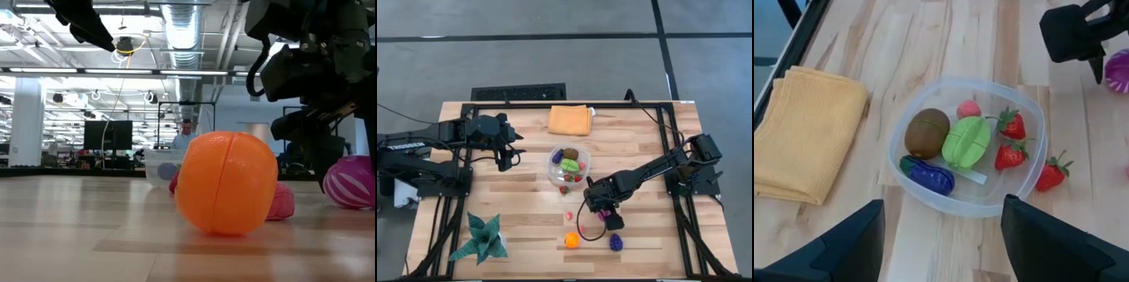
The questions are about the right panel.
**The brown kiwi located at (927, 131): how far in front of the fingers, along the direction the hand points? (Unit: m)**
0.25 m

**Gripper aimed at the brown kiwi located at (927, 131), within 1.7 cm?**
no

